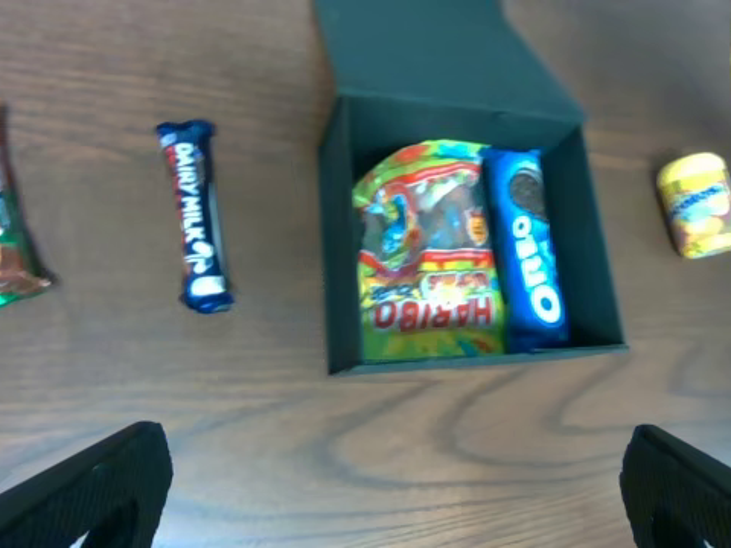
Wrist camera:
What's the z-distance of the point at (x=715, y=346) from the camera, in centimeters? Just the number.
45.9
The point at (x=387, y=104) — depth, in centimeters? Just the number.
34.2
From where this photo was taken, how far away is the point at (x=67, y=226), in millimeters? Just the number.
338
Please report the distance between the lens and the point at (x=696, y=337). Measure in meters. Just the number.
0.456
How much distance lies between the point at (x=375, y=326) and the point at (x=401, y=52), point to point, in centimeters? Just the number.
21.5
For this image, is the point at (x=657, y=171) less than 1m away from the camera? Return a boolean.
true
